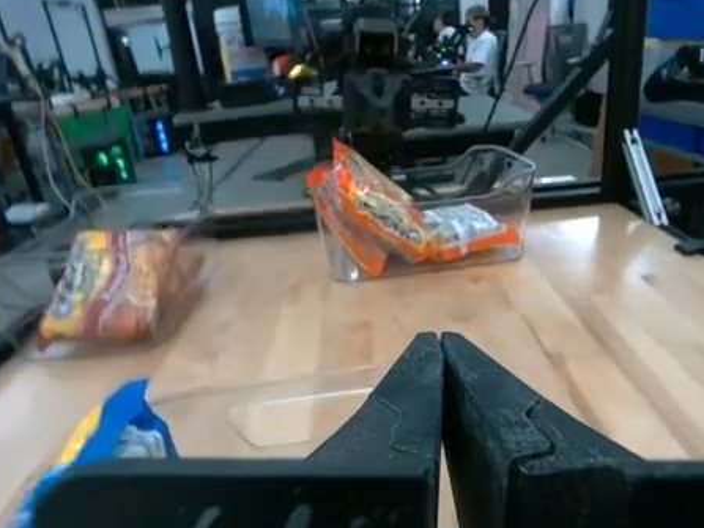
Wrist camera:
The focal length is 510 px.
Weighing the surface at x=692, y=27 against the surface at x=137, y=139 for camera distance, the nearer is the surface at x=692, y=27.
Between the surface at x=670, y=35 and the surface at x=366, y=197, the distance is 2.24 m.
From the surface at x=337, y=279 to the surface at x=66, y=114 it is 4.64 m.
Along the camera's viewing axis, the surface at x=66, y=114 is 4.41 m out.
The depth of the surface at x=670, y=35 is 2.09 m.
